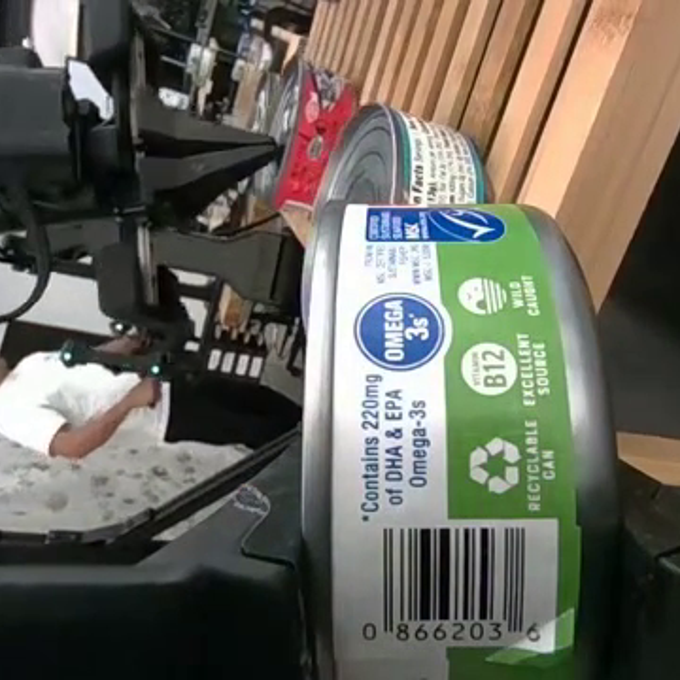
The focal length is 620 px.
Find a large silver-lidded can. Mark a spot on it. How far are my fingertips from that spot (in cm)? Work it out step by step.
Where the fingertips would meet: pixel (444, 442), depth ≈ 10.9 cm
Large silver-lidded can: pixel (461, 512), depth ≈ 6.6 cm
Forward = object depth − fingertip depth = 6.6 − 10.9 = -4.3 cm
Right of the fingertips ≈ -0.2 cm
Down from the fingertips ≈ 0.0 cm
Total distance = √(forward² + right² + down²) = √((-4.3)² + (-0.2)² + 0.0²) = 4.3 cm
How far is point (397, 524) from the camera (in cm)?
6.6
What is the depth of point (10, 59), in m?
0.301
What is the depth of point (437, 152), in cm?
17.7
